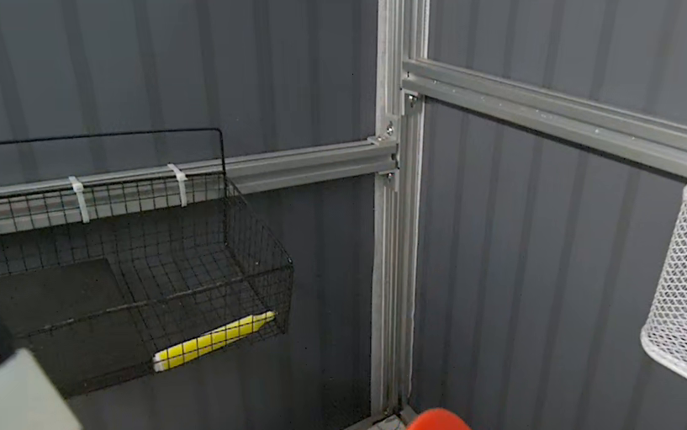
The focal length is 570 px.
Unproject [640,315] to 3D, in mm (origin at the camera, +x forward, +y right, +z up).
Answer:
(495, 283, -88)

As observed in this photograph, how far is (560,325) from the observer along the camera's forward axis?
585 mm

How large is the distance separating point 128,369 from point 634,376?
1.533ft

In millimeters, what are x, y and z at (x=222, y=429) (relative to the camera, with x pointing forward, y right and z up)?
(751, -157, -270)

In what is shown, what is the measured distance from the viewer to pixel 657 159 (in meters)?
0.441

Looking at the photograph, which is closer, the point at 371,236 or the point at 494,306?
the point at 494,306

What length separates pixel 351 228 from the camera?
0.769 meters

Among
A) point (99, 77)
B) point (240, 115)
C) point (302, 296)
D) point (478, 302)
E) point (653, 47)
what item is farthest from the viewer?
point (302, 296)

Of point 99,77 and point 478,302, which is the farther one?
point 478,302

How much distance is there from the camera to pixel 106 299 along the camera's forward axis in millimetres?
552

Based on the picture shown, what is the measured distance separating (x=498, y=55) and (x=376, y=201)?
24.8 centimetres

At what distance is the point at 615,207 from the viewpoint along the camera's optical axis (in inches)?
19.95

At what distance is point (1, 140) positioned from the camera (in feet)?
1.804

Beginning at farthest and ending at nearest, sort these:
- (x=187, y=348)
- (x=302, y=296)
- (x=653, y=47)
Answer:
(x=302, y=296)
(x=187, y=348)
(x=653, y=47)

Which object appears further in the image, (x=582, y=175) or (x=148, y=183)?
(x=148, y=183)

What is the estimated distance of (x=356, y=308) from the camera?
2.679 ft

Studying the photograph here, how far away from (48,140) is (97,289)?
0.426 feet

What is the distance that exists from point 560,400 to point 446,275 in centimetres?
22.0

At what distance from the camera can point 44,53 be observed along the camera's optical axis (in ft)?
1.811

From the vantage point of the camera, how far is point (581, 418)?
22.67 inches

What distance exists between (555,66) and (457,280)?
28.7cm

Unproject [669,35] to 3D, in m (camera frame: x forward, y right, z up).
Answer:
(0.446, 0.264, 0.134)

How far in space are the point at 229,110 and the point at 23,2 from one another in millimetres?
186
